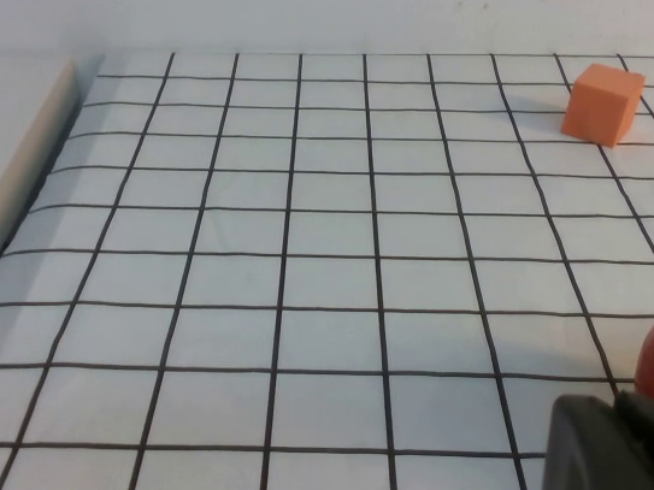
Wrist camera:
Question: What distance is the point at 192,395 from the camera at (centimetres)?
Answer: 31.7

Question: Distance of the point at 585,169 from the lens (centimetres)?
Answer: 47.1

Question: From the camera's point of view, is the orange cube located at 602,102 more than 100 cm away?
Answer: No.

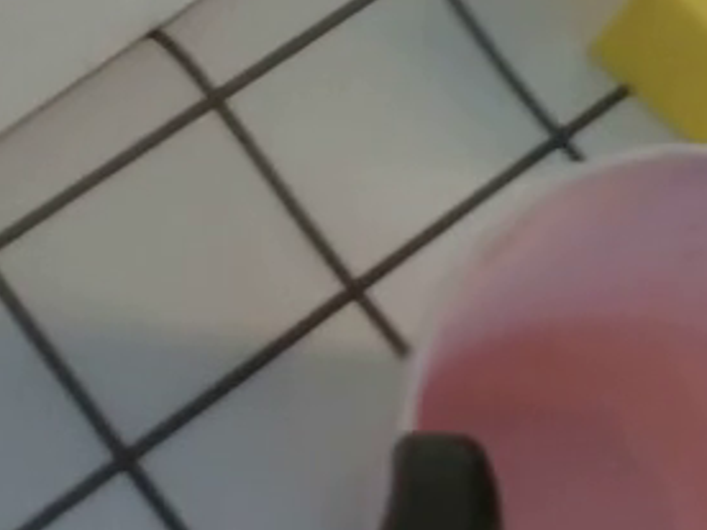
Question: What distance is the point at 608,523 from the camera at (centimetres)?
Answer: 24.7

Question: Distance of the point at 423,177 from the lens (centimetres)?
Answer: 27.0

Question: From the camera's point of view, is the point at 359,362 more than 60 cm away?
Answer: No.

